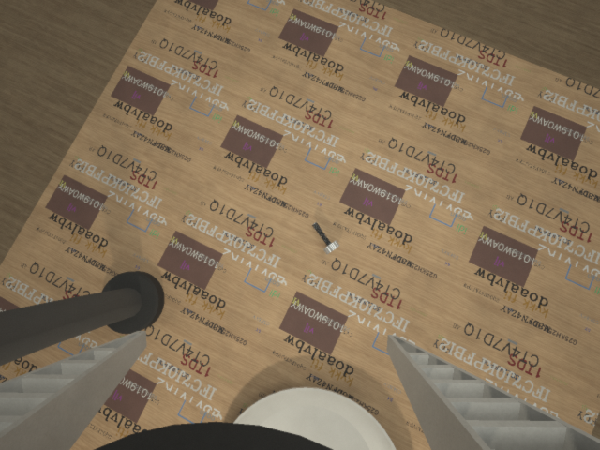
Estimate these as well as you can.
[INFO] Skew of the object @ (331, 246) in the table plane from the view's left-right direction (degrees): 55
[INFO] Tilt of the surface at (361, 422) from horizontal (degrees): 24
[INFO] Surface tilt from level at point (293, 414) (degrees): 0
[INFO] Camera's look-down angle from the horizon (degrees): 83
